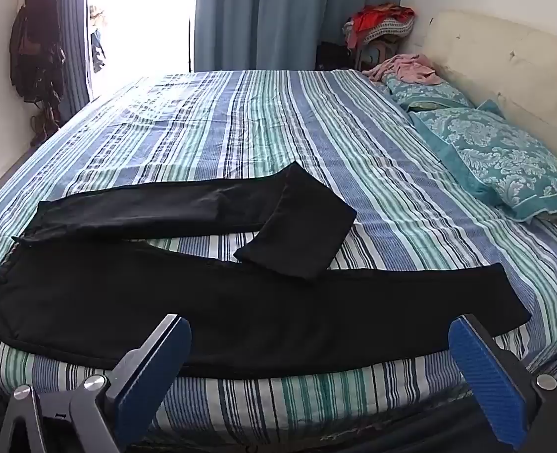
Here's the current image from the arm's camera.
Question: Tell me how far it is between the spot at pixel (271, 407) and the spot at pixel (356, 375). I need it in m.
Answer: 0.108 meters.

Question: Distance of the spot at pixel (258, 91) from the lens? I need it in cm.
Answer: 130.8 centimeters.

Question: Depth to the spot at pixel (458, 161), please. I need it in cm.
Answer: 71.5 centimeters.

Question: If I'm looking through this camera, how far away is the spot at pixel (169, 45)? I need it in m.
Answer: 2.634 meters.

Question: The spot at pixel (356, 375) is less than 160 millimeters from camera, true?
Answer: No.

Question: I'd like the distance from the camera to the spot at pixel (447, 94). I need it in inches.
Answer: 43.5 inches.

